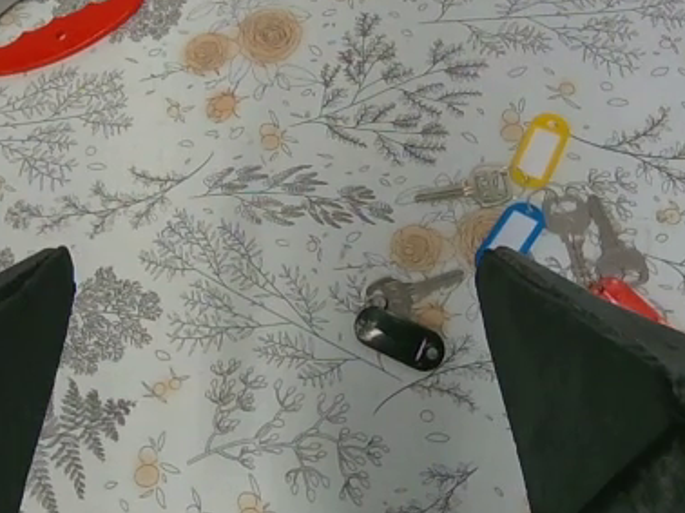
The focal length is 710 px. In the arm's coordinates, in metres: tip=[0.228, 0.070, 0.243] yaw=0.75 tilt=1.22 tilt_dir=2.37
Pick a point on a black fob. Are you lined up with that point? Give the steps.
Black fob: at (392, 336)
Going straight down, the gripper lands at: (337, 361)
Offset right in the picture ≈ 0.029 m
Offset up in the picture ≈ 0.012 m
Picture right, in the arm's axes = (cos(yaw), sin(yaw)) = (cos(0.75), sin(0.75)) = (0.732, 0.682)
Picture up, in the arm's axes = (-sin(yaw), cos(yaw)) = (-0.682, 0.732)
Move = offset right * picture right + offset up * picture up = 0.029 * (0.732, 0.682) + 0.012 * (-0.682, 0.732) = (0.013, 0.029) m
New position = tip + move = (0.228, 0.070) + (0.013, 0.029) = (0.241, 0.099) m
Distance to move = sqrt(0.013^2 + 0.029^2) = 0.032 m
Lined up (within 0.02 m)? 0.032 >= 0.02, so no
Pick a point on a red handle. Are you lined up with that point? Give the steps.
Red handle: at (69, 33)
Going straight down, the gripper lands at: (337, 361)
Offset right in the picture ≈ -0.167 m
Offset up in the picture ≈ 0.206 m
Picture right, in the arm's axes = (cos(yaw), sin(yaw)) = (cos(0.75), sin(0.75)) = (0.732, 0.682)
Picture up, in the arm's axes = (-sin(yaw), cos(yaw)) = (-0.682, 0.732)
Move = offset right * picture right + offset up * picture up = -0.167 * (0.732, 0.682) + 0.206 * (-0.682, 0.732) = (-0.263, 0.037) m
New position = tip + move = (0.228, 0.070) + (-0.263, 0.037) = (-0.035, 0.107) m
Distance to move = sqrt((-0.263)^2 + 0.037^2) = 0.266 m
Lined up (within 0.02 m)? 0.266 >= 0.02, so no
